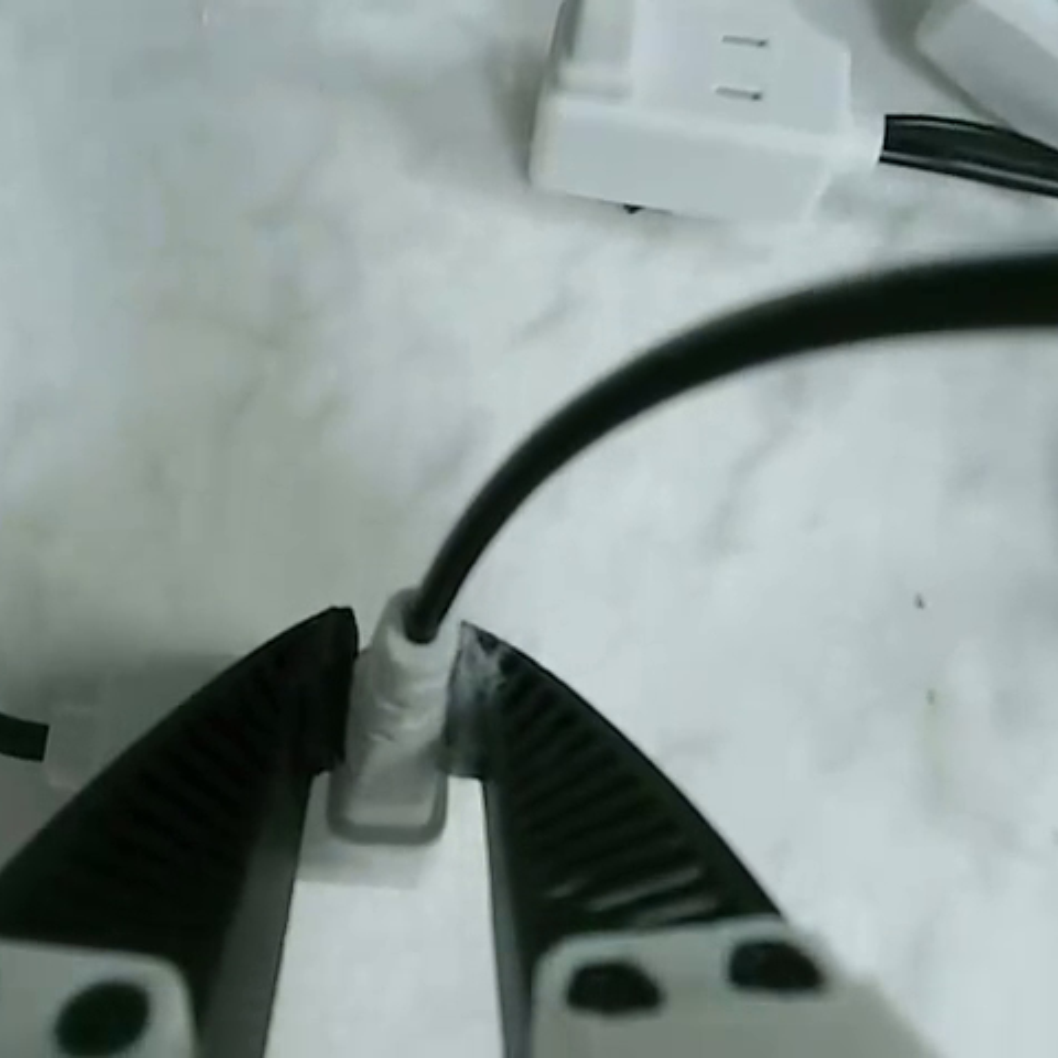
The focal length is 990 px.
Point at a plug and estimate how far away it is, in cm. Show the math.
Location: (386, 739)
Endpoints: (346, 712), (445, 721)
Size in pixels = sqrt((445 - 346)^2 + (721 - 712)^2) = 99 px
Physical size ≈ 1.3 cm
Distance from the camera = focal length * physical size / size in pixels = 990 * 1.3 / 99 = 13.0 cm
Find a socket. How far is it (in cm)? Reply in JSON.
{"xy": [691, 122], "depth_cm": 18.4}
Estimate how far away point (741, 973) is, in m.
0.08
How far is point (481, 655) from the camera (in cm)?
12.5
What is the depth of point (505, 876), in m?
0.09
